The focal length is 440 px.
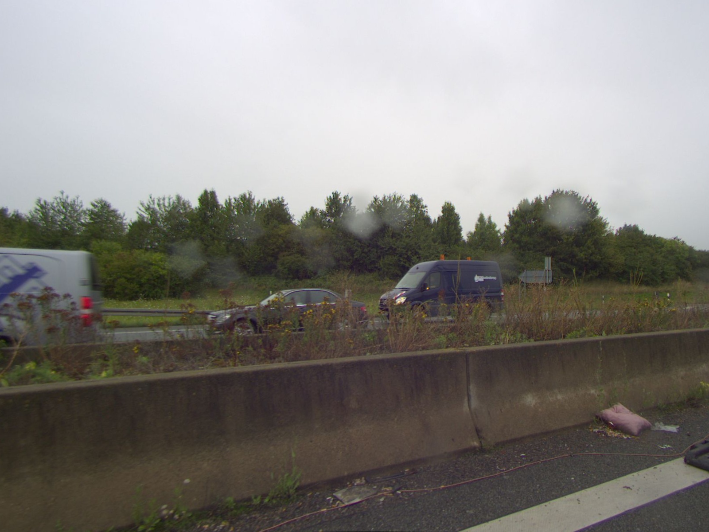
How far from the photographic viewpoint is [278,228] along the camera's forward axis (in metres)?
53.5

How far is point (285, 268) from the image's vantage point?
51.2 meters

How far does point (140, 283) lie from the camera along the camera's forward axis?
6.52m

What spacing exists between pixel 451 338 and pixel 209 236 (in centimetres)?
5542

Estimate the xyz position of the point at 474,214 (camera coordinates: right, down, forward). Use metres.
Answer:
(16.27, -6.71, 58.35)

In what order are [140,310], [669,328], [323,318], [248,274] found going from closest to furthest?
[323,318] < [669,328] < [140,310] < [248,274]

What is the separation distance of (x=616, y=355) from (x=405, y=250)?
47654mm

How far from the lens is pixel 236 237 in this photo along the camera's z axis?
53639mm

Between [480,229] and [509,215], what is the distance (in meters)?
3.95

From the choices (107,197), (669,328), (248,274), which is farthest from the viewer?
(107,197)

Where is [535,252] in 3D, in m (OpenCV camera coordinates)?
(21.36, -1.54, 50.57)

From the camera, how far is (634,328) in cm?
602

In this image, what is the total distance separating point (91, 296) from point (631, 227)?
65295 mm

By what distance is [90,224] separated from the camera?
61709 mm

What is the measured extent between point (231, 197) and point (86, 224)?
78.1ft

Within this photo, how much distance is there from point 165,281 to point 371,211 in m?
47.9

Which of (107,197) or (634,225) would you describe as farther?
(107,197)

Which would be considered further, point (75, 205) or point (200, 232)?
point (75, 205)

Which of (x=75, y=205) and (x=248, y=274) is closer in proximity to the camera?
(x=248, y=274)

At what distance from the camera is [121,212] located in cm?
6545

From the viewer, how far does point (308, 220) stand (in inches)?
2285

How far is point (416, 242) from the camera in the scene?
51.6m

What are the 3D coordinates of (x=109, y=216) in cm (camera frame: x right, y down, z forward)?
(-3351, -656, 6160)
